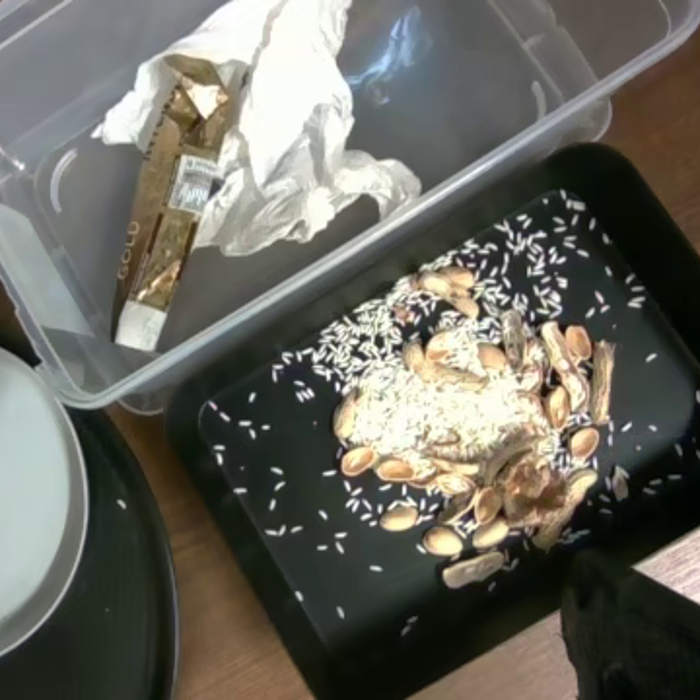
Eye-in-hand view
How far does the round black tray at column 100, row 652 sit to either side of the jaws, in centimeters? From here, 9.1 centimeters to the left.
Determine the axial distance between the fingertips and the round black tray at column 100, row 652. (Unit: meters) That'd be 0.177 meters.
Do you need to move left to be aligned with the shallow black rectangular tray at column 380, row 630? no
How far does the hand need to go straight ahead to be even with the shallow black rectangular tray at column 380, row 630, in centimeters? Approx. 17.3 centimeters.
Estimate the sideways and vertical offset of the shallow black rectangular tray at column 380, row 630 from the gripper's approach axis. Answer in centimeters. The gripper should go 6.3 centimeters to the right and 20.6 centimeters down.
